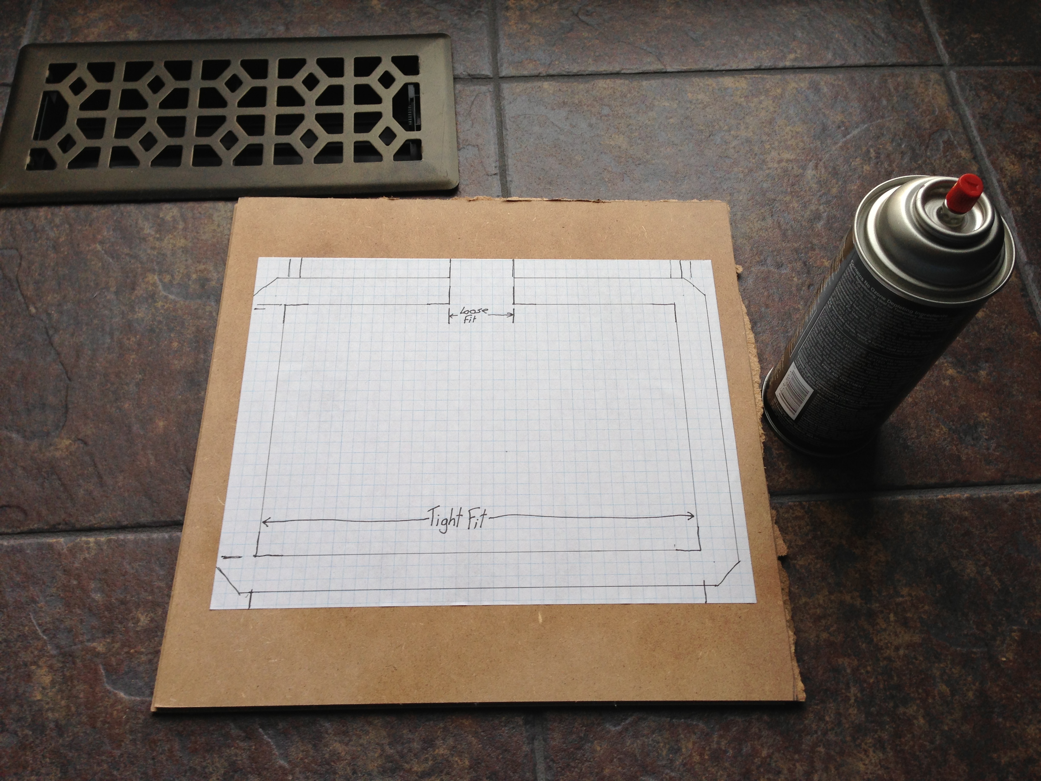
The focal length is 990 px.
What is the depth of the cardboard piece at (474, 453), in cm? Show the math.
Opposite edges: (155, 681), (801, 681)
Actual size ≈ 36.5 cm
Size in pixels = 801 - 155 = 646 px
Depth = focal length · actual size / size in pixels = 990 · 36.5 / 646 = 55.9 cm
